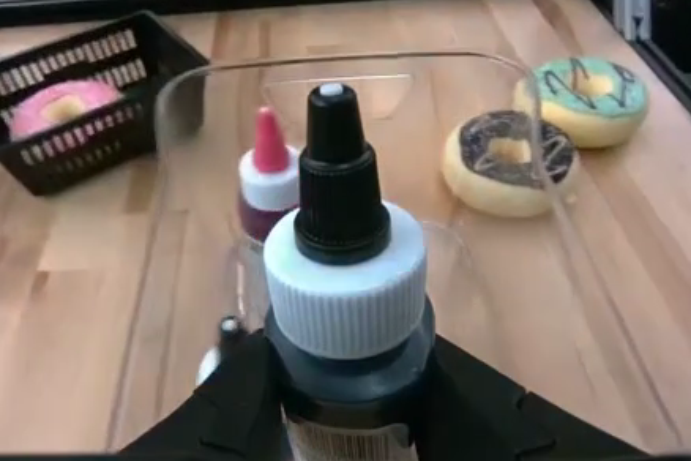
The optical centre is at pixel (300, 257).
Query: Give me the signed offset of the doughnut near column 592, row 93 from the camera along each of the axes x right, y down, z forward, in cm.
Result: (19.7, -11.1, 34.3)
